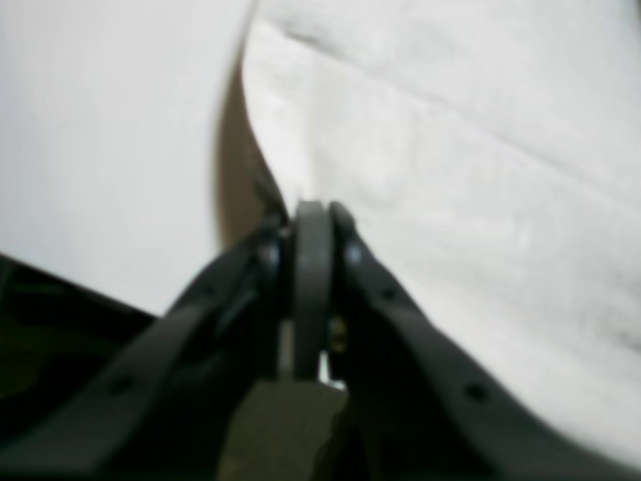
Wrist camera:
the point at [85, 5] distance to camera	11.2 cm.
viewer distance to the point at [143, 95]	11.4 cm.
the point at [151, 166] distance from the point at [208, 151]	1.6 cm.
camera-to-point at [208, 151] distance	11.6 cm.
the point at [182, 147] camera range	11.5 cm.
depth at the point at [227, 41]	11.5 cm.
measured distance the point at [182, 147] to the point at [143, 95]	1.7 cm.
